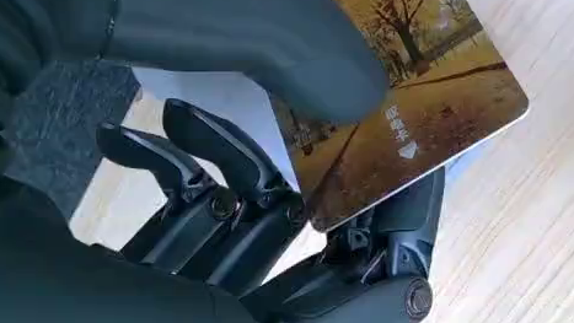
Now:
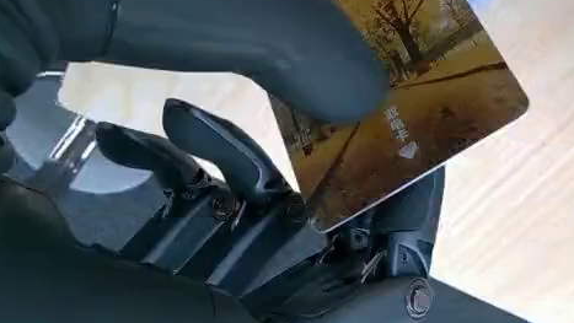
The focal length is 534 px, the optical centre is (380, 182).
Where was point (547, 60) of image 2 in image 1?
[549, 186]
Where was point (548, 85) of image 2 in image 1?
[553, 211]
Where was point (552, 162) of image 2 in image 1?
[567, 291]
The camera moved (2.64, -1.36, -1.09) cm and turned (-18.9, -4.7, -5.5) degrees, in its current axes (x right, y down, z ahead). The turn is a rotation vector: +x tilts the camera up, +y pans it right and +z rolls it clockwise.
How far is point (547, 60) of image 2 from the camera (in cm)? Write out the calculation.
In image 1: (549, 186)
Lens distortion: small
Corrected for the turn = (549, 186) rotated by (18.9, 4.7, 5.5) degrees = (616, 21)
Disparity in x = 616 − 547 = 69 px
Pixels from centre = 616 − 380 = 236 px
Depth = (focal length × move right − pixels from centre × move ahead) ÷ disparity = (534 × 2.64 − 236 × (-1.09)) ÷ 69 = (1409.76 − (-257.24)) ÷ 69 = 1667 ÷ 69 = 24.2 cm
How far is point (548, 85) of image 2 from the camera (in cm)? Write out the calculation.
In image 1: (553, 211)
Lens distortion: small
Corrected for the turn = (553, 211) rotated by (18.9, 4.7, 5.5) degrees = (615, 49)
Disparity in x = 615 − 548 = 67 px
Pixels from centre = 615 − 380 = 235 px
Depth = (focal length × move right − pixels from centre × move ahead) ÷ disparity = (534 × 2.64 − 235 × (-1.09)) ÷ 67 = (1409.76 − (-256.15)) ÷ 67 = 1665.91 ÷ 67 = 24.9 cm
